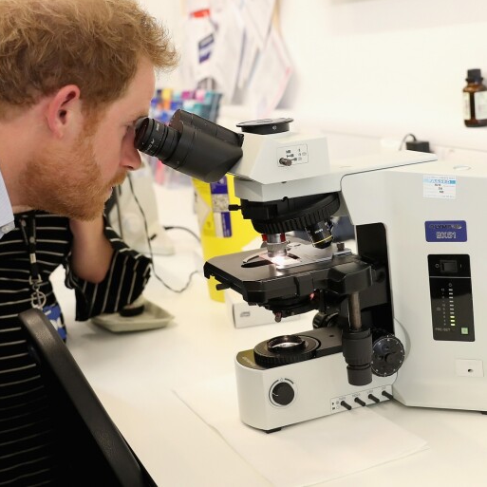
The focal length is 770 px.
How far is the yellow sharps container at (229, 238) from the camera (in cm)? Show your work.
Opposite edges: (200, 180), (221, 302)
True size ≈ 28.2 cm
Size in pixels = √((221 - 200)² + (302 - 180)²) = 124 px
Distance = focal length · true size / size in pixels = 770 · 28.2 / 124 = 175.1 cm
